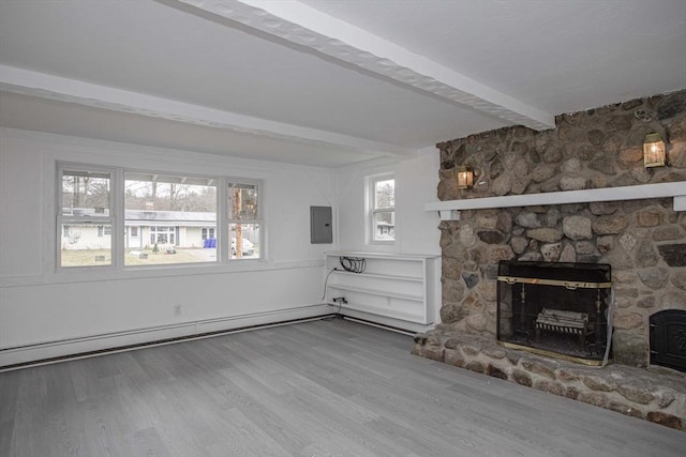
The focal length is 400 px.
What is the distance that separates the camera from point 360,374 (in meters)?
3.81

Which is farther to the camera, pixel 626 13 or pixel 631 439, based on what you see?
pixel 631 439

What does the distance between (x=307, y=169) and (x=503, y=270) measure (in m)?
3.41

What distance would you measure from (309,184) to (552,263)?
12.3ft

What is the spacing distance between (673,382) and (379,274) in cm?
342

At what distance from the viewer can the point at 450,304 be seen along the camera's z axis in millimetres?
4742

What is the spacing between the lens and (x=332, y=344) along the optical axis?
4.82m

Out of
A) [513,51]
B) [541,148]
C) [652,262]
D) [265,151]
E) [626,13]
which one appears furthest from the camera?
[265,151]

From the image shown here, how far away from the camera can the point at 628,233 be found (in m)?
3.40

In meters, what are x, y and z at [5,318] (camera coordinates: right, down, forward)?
(-3.38, 0.90, 4.05)

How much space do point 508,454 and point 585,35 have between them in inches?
97.2

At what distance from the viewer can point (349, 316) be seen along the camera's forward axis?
247 inches

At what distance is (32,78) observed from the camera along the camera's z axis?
269 centimetres

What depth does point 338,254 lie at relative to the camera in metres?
6.05

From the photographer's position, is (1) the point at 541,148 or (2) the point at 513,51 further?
(1) the point at 541,148

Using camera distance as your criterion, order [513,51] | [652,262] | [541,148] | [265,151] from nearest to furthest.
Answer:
[513,51]
[652,262]
[541,148]
[265,151]

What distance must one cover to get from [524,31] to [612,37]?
54 cm

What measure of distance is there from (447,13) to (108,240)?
14.5 feet

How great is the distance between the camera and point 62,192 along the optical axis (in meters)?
4.47

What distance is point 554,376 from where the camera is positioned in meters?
3.32

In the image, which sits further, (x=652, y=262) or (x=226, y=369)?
(x=226, y=369)

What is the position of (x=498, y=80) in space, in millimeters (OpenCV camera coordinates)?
(1126, -1068, 2914)

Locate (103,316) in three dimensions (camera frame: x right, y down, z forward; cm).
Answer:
(-271, 99, 456)
